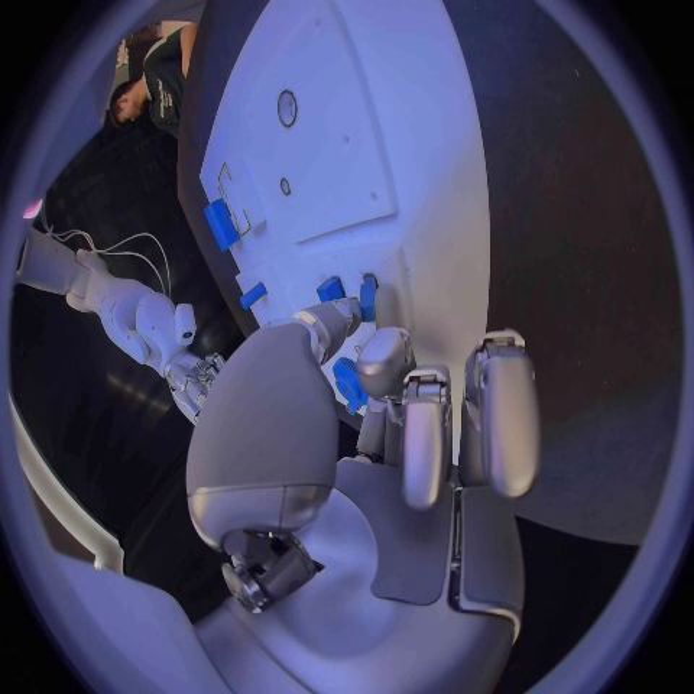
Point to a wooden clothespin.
I can't answer that: there isn't a wooden clothespin in the photo.
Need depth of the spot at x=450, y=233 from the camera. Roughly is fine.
Depth: 101 mm.
